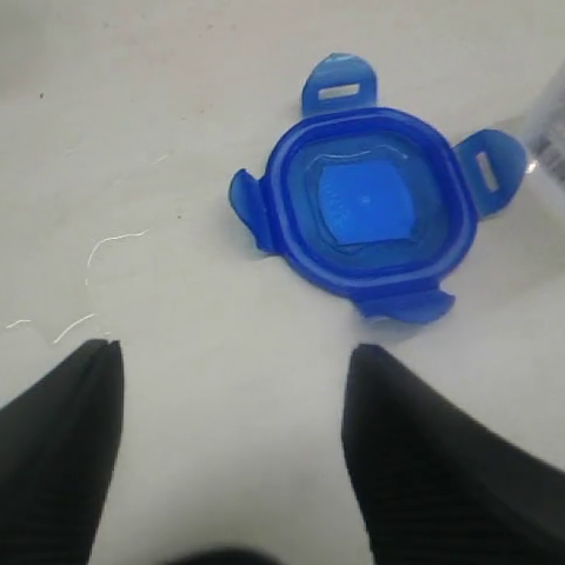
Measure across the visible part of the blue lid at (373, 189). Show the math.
Actual size ≈ 8.8 cm
Edge pixels: (282, 138), (470, 244)
Size in pixels = √((470 - 282)² + (244 - 138)²) = 216 px
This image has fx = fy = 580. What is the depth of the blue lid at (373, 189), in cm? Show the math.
Distance = focal length × actual size / size in pixels = 580 × 8.8 / 216 = 23.6 cm
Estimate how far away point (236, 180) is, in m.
0.225
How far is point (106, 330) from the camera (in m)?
0.223
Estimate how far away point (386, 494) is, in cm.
9.9
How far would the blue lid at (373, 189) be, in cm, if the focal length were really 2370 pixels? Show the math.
Distance = focal length × actual size / size in pixels = 2370 × 8.8 / 216 = 96.6 cm
